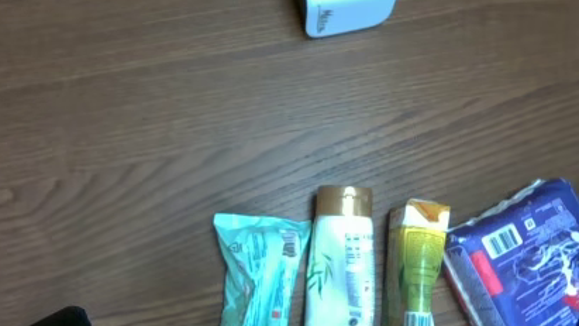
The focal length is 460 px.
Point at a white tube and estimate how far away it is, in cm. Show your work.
Position in the image: (343, 256)
Opposite edges: (306, 304), (374, 308)
Span in pixels = √((374 − 306)² + (308 − 304)²) = 68 px
Physical span ≈ 5.5 cm
Depth = focal length × physical span ÷ span in pixels = 460 × 5.5 ÷ 68 = 37.2 cm
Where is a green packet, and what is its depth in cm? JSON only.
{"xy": [261, 240], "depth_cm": 38.4}
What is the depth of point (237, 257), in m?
0.378
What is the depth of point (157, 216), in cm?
40.3
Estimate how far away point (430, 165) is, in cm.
45.0
